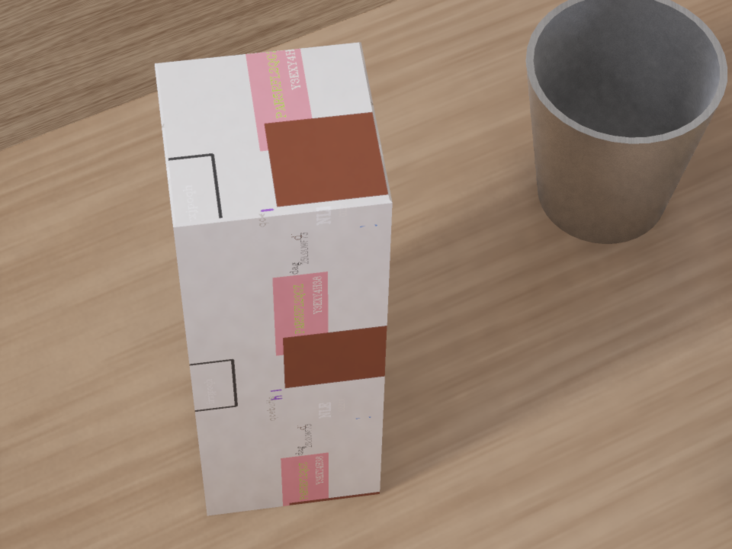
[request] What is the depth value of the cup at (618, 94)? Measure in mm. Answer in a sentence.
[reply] The cup at (618, 94) has a depth from the camera of 812 millimetres.
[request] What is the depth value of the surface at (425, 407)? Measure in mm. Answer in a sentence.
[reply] The surface at (425, 407) has a depth from the camera of 760 millimetres.
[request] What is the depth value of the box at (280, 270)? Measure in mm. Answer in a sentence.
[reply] The box at (280, 270) has a depth from the camera of 602 millimetres.
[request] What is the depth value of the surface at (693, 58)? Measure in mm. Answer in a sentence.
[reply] The surface at (693, 58) has a depth from the camera of 775 millimetres.
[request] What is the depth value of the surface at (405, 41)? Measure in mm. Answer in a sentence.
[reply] The surface at (405, 41) has a depth from the camera of 867 millimetres.
